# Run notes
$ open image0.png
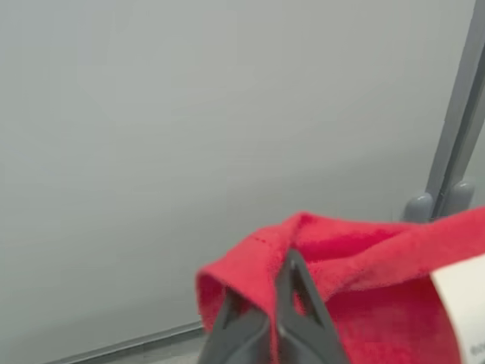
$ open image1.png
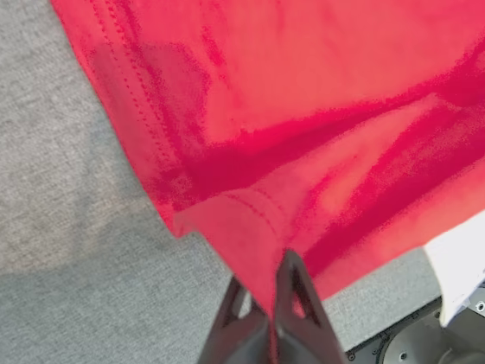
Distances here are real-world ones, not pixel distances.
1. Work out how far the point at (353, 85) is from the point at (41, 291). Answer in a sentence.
The actual distance between the point at (353, 85) and the point at (41, 291) is close to 147 mm.
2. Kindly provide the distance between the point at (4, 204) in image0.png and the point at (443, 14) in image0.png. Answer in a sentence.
The direct distance between the point at (4, 204) in image0.png and the point at (443, 14) in image0.png works out to 434 mm.
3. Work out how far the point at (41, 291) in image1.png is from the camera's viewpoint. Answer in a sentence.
The z-distance from the camera to the point at (41, 291) in image1.png is 168 mm.
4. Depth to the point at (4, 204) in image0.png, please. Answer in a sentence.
The point at (4, 204) in image0.png lies at roughly 409 mm from the camera.
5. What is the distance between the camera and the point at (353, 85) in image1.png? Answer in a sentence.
The distance between the camera and the point at (353, 85) in image1.png comes out to 169 mm.
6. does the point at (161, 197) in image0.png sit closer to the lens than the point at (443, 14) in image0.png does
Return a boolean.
False
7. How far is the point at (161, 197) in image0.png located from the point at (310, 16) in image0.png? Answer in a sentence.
The distance separating the point at (161, 197) in image0.png and the point at (310, 16) in image0.png is roughly 224 mm.
